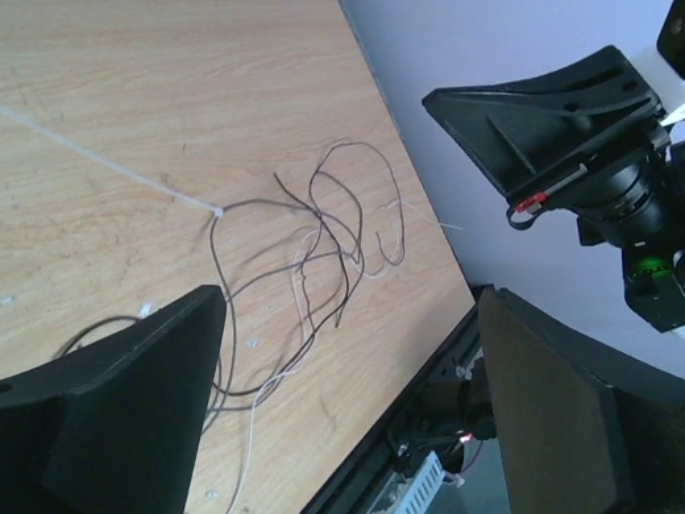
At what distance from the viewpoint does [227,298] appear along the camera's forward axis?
51.9 centimetres

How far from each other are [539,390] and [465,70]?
2.641ft

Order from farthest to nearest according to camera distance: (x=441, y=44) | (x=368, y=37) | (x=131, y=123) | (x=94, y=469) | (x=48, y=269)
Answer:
1. (x=368, y=37)
2. (x=441, y=44)
3. (x=131, y=123)
4. (x=48, y=269)
5. (x=94, y=469)

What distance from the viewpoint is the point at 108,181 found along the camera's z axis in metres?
0.458

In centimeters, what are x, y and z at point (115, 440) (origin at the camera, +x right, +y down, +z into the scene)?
(-3.7, 3.0, 8.4)

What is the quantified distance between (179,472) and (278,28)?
67.8 centimetres

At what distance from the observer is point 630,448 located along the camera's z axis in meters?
0.067

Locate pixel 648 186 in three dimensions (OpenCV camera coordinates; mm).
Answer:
(197, -45, 325)

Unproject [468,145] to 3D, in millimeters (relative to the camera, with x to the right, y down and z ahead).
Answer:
(78, -69, 317)

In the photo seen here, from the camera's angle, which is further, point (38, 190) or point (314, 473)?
point (314, 473)

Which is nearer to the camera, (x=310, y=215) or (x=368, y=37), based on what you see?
(x=310, y=215)

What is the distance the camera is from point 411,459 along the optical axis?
639mm

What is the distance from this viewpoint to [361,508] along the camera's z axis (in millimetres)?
574

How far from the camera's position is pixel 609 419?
0.072 metres

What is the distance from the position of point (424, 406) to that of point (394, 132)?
1.420ft

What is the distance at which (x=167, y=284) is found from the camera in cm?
47.5

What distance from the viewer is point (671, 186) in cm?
32.7

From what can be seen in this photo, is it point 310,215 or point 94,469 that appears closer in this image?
point 94,469

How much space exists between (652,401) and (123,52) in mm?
552

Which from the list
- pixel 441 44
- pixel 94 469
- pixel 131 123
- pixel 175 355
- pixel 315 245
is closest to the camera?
pixel 94 469

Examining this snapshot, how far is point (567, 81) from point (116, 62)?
1.347 feet

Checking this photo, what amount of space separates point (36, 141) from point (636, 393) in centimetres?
46.9

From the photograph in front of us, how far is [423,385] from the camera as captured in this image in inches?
27.64
